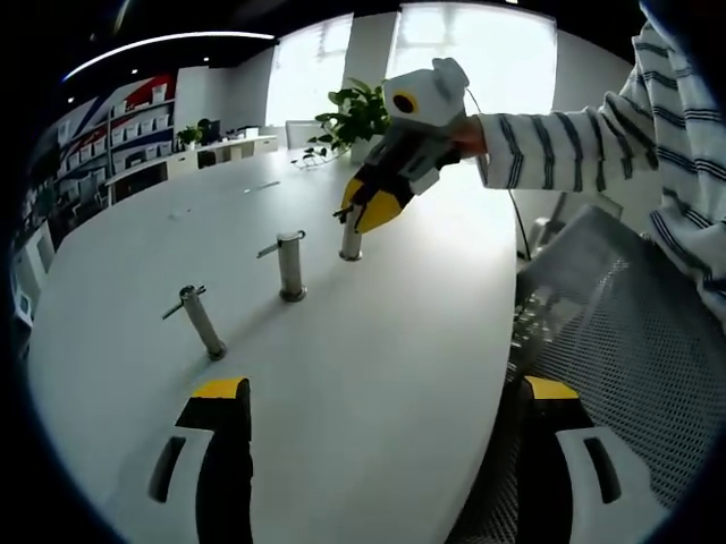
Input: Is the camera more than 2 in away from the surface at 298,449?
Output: Yes
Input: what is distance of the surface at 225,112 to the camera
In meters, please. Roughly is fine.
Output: 3.36 m
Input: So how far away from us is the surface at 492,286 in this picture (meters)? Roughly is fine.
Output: 0.29 m
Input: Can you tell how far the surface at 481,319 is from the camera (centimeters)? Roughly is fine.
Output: 23 cm
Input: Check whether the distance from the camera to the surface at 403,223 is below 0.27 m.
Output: No
